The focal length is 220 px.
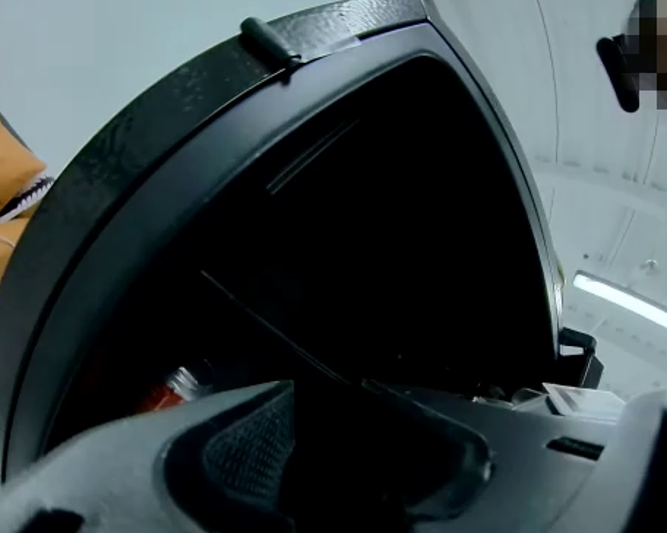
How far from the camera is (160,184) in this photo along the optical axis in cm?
3.9

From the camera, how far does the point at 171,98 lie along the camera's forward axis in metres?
0.037

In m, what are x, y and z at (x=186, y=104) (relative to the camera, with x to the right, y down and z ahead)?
(-0.033, -0.038, 0.039)

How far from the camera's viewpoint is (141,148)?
0.117 ft

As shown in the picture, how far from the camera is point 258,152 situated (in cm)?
4.8

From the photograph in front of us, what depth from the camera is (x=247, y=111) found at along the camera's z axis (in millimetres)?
45

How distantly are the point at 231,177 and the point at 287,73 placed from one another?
0.033m

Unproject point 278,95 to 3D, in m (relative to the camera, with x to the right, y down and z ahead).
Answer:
(-0.014, -0.044, 0.048)

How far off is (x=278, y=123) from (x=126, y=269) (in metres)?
0.049

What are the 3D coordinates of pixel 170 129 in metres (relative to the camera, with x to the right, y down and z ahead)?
(-0.036, -0.031, 0.038)

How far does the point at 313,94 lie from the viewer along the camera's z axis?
5.2 centimetres

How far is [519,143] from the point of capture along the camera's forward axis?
0.100 m

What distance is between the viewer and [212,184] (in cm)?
4.4

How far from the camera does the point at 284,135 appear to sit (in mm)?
51
